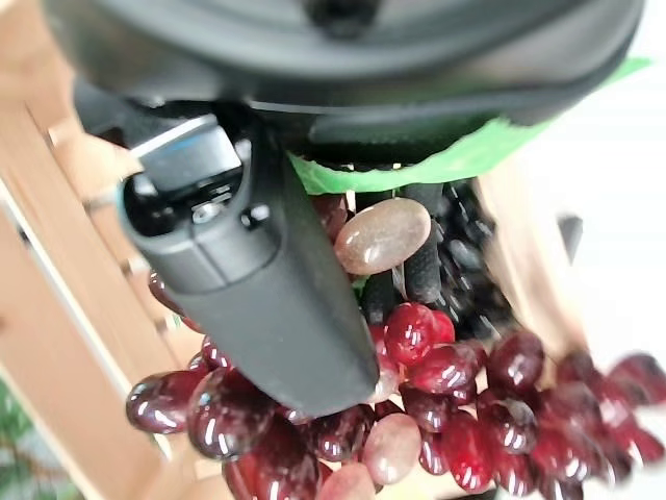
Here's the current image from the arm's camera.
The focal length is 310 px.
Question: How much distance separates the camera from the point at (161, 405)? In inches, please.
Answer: Estimated at 3.8 inches.

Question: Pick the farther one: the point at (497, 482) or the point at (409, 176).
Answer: The point at (497, 482) is more distant.

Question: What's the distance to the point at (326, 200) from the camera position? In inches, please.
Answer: Close to 4.3 inches.

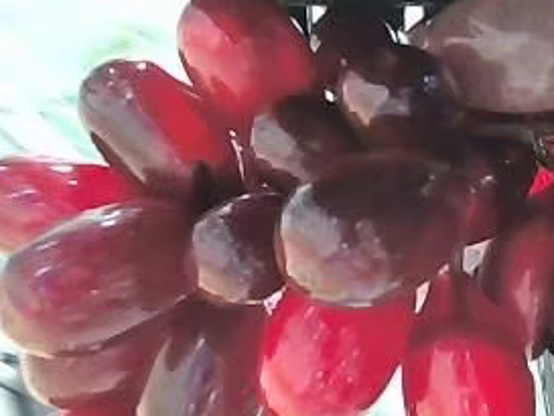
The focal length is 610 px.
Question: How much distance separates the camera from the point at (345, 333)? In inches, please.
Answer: Estimated at 3.2 inches.

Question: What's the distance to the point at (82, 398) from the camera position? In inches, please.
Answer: Close to 4.1 inches.

